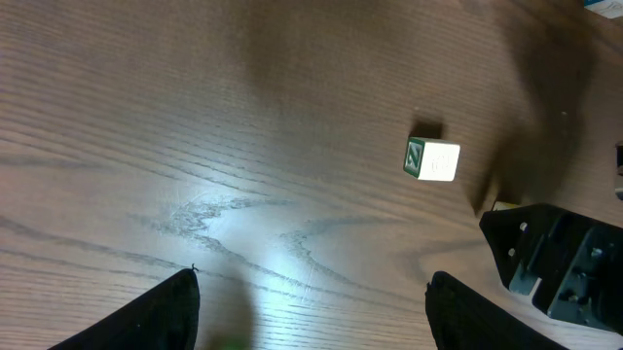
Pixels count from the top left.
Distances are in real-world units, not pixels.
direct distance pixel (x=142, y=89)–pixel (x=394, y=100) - 19.2 centimetres
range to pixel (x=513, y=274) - 21.6 centimetres
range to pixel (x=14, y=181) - 22.6 centimetres
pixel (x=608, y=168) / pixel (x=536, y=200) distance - 8.1 centimetres
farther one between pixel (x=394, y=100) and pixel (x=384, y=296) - pixel (x=384, y=296)
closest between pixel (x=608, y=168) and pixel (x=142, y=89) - pixel (x=142, y=89)
